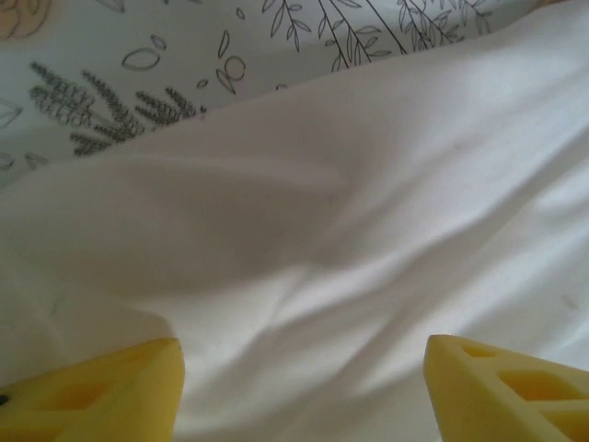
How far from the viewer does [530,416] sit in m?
0.056

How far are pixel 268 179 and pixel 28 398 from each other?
2.83 inches

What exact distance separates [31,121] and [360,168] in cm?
9.0

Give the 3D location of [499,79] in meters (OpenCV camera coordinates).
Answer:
(0.070, -0.049, 0.124)

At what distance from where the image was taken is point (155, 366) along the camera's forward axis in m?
0.079

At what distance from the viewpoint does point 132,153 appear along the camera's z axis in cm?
9.1

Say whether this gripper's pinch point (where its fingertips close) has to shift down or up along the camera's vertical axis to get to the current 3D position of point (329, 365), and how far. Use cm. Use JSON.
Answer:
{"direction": "down", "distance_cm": 1.8}

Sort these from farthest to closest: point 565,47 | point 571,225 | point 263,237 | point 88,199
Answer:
1. point 571,225
2. point 565,47
3. point 263,237
4. point 88,199

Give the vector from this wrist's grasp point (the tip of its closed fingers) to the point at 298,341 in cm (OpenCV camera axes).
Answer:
(-0.1, 0.7, 2.9)

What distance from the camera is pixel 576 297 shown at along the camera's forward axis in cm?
17.2

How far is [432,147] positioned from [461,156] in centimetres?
1.3

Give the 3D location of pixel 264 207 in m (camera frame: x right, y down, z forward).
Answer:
(-0.010, -0.004, 0.103)

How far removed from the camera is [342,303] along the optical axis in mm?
127

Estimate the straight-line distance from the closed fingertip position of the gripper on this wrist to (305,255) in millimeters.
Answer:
30

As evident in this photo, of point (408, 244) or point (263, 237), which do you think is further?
point (408, 244)

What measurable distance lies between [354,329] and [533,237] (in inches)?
3.49

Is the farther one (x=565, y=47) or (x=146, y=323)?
(x=565, y=47)

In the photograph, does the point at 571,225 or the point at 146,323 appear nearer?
the point at 146,323

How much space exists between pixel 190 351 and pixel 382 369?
79mm

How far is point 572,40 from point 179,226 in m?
0.149

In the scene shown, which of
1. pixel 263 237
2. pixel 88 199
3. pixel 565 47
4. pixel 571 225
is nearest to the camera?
pixel 88 199

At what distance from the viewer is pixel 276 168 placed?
4.19 inches

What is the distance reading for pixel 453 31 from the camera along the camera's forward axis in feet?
0.381

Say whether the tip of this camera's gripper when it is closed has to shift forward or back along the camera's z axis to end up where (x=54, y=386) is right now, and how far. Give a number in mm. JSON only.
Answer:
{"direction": "back", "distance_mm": 25}

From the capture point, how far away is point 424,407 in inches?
5.95

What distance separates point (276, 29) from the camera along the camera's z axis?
9.8cm

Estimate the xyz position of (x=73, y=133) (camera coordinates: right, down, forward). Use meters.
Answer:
(-0.056, -0.022, 0.089)
